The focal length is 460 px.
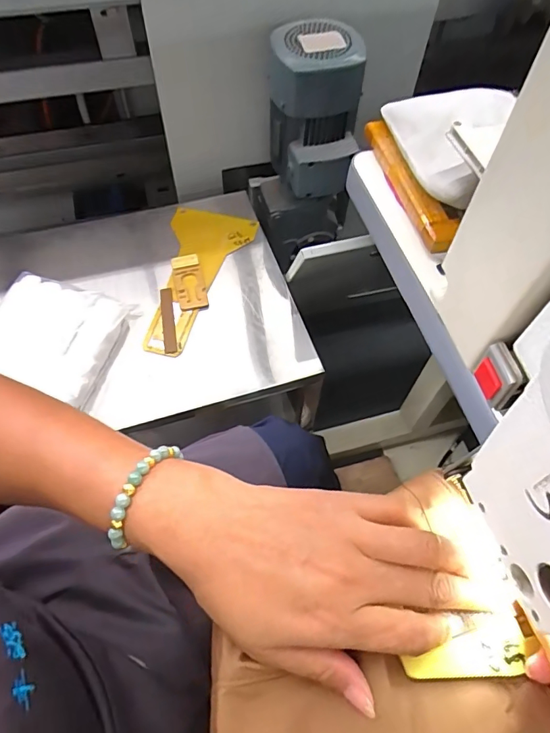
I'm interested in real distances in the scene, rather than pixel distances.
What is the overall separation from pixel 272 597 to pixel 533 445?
0.457 ft

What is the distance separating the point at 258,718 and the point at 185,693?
20.8cm

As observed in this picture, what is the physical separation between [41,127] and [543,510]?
1.542m

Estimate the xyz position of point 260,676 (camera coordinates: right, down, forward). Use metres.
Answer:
(-0.007, 0.161, 0.240)

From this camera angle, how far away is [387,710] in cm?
22.8

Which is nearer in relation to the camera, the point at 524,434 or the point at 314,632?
the point at 524,434

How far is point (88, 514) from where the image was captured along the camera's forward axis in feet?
0.851

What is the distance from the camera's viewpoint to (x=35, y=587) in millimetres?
388

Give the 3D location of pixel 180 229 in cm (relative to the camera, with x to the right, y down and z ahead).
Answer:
(-18.4, -26.6, 90.3)

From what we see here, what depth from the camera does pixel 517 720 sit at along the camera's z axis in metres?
0.228

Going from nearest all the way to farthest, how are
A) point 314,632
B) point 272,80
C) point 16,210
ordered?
point 314,632
point 272,80
point 16,210

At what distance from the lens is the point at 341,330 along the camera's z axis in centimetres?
139.6

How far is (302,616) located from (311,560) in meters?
0.025

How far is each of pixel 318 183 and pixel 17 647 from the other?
804mm

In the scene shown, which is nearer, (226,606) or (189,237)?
(226,606)

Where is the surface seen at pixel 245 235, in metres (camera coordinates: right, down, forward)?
(-0.058, -0.257, 0.912)

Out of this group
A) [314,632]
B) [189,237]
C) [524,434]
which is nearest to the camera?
[524,434]

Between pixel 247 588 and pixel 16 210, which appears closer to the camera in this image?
pixel 247 588

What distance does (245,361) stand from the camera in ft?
2.484

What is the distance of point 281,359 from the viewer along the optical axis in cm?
76.9

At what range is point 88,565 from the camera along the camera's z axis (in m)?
0.411

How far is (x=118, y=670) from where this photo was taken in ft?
1.158

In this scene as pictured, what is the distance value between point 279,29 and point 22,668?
0.882 meters
